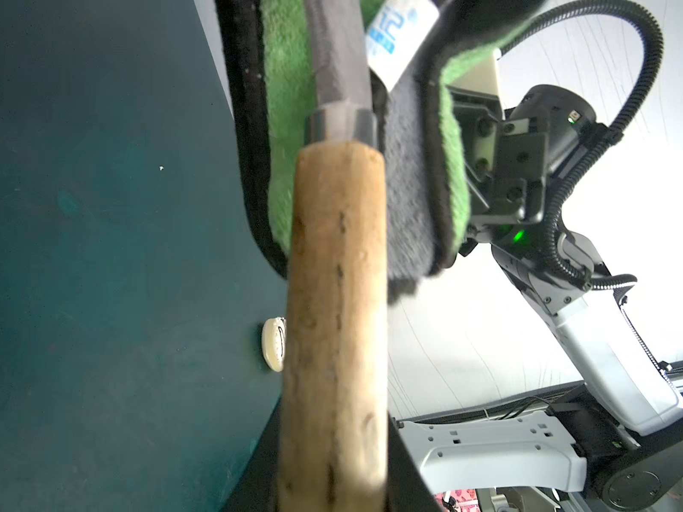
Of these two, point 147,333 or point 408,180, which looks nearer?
point 408,180

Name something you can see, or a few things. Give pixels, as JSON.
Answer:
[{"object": "rag", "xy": [276, 133]}, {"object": "held sickle", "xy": [334, 333]}]

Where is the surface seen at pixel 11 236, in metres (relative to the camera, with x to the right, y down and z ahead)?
(-0.166, -0.009, 0.135)

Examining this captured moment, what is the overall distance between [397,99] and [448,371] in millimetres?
693

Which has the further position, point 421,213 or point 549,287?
point 549,287

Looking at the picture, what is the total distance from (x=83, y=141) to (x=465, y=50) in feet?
0.78

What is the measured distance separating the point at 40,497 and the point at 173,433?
0.09 metres

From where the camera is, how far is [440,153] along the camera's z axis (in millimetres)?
91

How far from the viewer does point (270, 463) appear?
68 mm

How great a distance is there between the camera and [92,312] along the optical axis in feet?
0.55

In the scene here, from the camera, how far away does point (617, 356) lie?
28.4cm

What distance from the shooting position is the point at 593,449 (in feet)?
1.05

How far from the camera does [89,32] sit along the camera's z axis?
0.22 metres

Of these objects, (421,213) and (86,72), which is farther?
(86,72)

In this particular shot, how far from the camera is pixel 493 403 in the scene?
0.70 metres

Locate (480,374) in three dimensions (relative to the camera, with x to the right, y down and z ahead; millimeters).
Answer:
(315, 253, 676)

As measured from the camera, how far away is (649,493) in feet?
1.01

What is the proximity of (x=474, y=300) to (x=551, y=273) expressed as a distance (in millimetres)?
382
